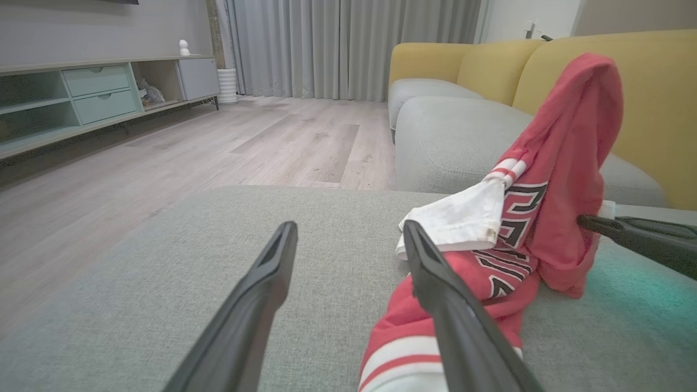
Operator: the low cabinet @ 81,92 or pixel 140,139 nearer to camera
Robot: the low cabinet @ 81,92
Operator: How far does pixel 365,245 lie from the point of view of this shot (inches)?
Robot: 10.7 in
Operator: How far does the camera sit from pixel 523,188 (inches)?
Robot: 7.3 in
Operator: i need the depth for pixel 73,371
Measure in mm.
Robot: 164 mm
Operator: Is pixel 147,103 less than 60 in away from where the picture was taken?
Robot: no
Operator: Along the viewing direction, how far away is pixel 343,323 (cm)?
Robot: 19.4 cm
